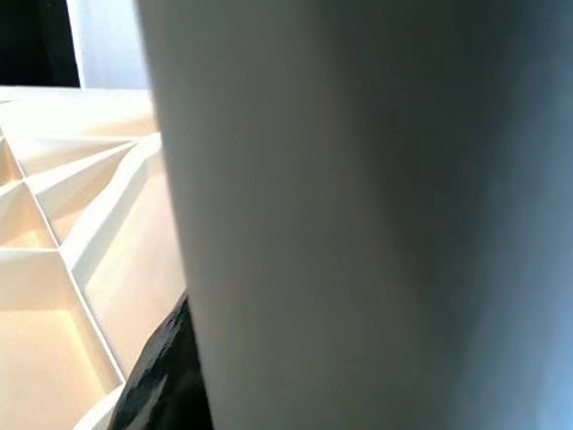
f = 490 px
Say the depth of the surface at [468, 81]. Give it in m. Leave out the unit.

0.044

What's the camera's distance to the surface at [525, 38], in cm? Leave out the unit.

4.2

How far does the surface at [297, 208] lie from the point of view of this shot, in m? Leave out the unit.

0.055

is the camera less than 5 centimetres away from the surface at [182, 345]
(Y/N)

N

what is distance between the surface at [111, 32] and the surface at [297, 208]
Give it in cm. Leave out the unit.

50.1

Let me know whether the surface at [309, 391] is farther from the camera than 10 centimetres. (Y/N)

N

